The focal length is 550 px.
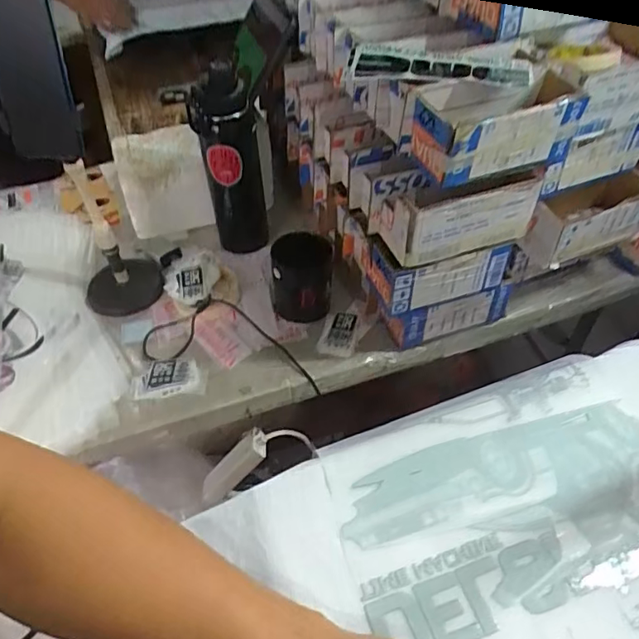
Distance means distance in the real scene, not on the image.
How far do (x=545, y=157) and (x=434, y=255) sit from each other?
14.4cm

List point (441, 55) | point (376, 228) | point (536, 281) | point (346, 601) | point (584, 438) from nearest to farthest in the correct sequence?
point (346, 601), point (584, 438), point (441, 55), point (376, 228), point (536, 281)

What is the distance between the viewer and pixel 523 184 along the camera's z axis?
559 mm

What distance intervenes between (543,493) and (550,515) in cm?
1.8

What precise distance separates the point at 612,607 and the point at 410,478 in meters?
0.163

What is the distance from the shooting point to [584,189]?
722 millimetres

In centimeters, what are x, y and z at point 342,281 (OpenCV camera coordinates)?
(3.6, -5.9, 85.7)

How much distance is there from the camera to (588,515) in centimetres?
42.8

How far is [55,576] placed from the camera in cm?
29.2

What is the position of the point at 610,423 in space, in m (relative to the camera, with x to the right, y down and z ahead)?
(0.256, 0.092, 0.483)

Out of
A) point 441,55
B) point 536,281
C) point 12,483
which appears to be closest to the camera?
point 12,483

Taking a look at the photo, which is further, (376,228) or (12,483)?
(376,228)

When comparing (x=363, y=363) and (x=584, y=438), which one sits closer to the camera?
(x=584, y=438)

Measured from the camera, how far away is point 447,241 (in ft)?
1.892

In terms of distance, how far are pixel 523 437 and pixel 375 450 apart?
12.9 centimetres

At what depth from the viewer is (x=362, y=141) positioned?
0.657 m

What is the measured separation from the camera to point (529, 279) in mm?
806

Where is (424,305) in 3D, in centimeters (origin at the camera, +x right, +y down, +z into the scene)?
(12.6, -1.7, 65.9)

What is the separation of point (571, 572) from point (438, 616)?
0.105 m

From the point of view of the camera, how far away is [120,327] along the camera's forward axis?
776 millimetres

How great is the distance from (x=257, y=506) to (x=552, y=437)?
10.16 inches

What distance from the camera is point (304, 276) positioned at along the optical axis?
0.762 metres

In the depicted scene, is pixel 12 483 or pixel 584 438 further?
pixel 584 438
